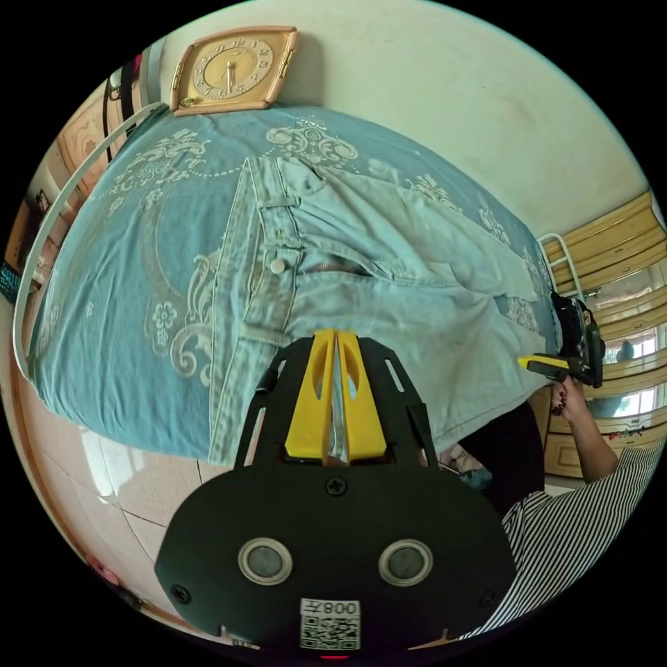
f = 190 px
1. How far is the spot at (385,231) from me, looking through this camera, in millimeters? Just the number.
317
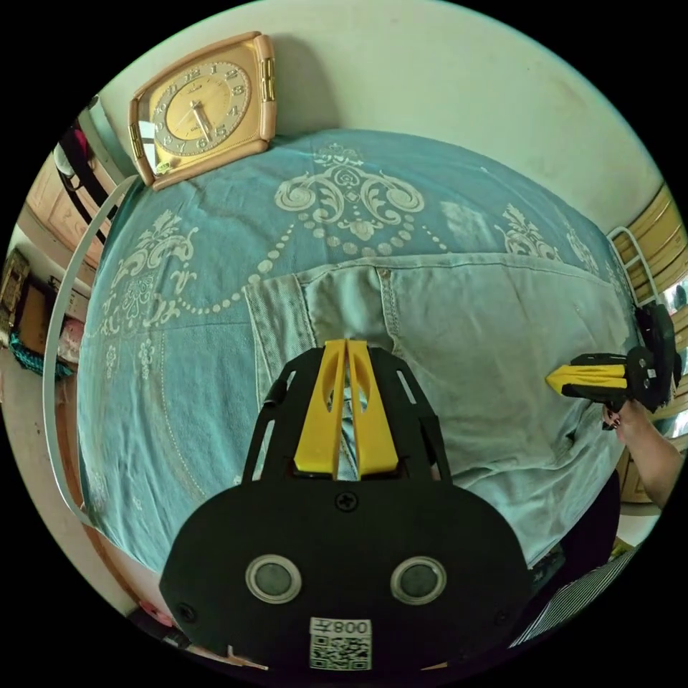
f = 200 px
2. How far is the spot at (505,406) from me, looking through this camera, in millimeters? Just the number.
184
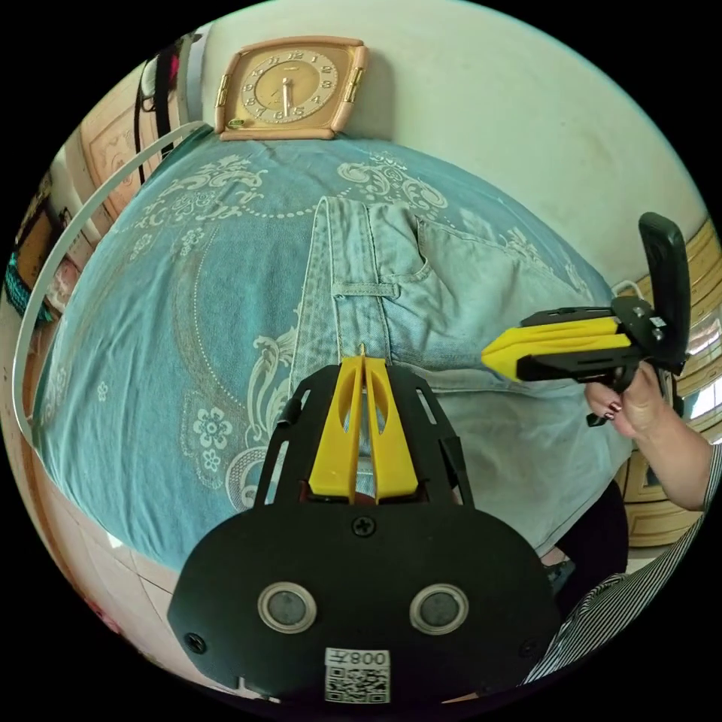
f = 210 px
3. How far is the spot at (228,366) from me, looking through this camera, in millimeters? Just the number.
180
